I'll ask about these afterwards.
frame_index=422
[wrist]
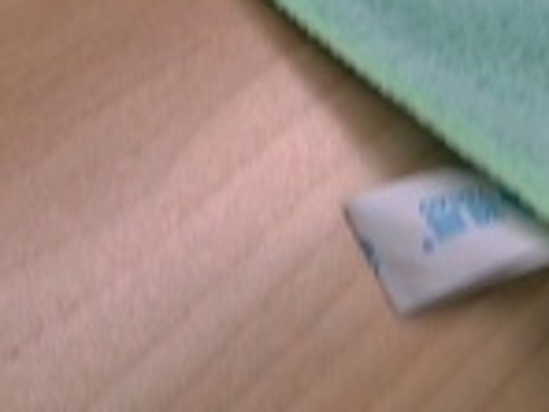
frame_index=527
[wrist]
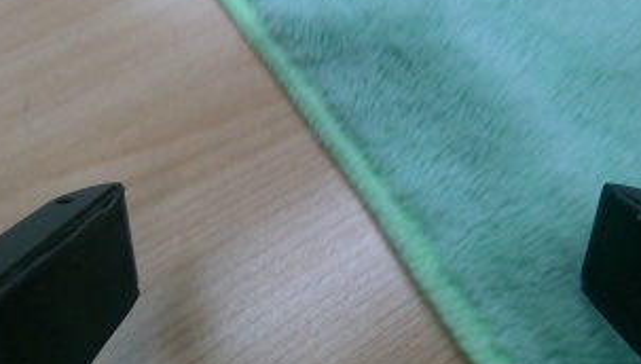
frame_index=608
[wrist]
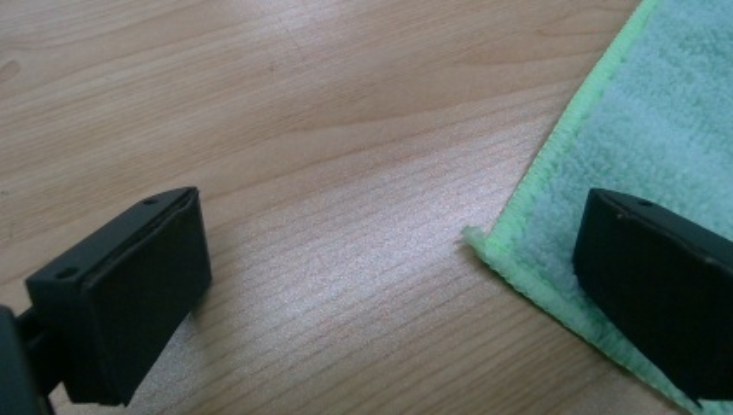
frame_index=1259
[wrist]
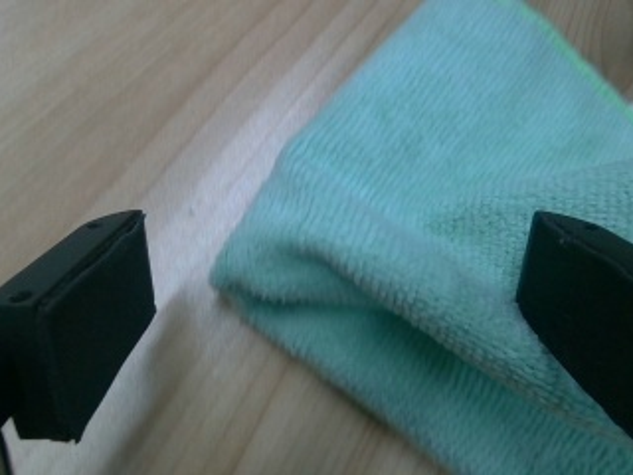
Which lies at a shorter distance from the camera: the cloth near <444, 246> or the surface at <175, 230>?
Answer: the cloth near <444, 246>
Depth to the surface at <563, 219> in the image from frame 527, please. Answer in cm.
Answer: 9.4 centimetres
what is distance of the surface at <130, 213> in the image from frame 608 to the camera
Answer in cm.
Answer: 7.0 centimetres
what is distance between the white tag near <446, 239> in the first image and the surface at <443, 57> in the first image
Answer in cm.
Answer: 3.7 centimetres
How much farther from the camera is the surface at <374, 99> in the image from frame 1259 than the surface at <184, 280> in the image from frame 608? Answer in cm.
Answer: 3.8 centimetres
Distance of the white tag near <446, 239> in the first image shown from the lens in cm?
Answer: 14.1 centimetres
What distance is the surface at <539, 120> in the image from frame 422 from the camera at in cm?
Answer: 15.4 centimetres
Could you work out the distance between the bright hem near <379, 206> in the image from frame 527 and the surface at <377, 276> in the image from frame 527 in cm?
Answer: 1.8 centimetres
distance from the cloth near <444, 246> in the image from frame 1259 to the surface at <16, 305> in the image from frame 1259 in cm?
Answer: 8.3 centimetres
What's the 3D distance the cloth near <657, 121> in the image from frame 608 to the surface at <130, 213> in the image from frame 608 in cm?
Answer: 13.1 centimetres
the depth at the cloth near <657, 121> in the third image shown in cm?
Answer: 10.2 centimetres
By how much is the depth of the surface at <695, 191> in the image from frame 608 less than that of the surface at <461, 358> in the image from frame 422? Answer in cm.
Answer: 4.1 centimetres
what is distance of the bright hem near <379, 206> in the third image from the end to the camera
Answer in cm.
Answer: 11.3 centimetres
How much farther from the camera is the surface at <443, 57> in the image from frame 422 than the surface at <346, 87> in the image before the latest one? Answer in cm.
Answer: 3.8 centimetres
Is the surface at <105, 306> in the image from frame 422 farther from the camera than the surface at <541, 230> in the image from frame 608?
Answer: yes
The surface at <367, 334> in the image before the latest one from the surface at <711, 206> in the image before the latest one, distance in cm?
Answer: 9.1 centimetres
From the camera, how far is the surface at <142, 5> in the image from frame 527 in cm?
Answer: 14.7 centimetres
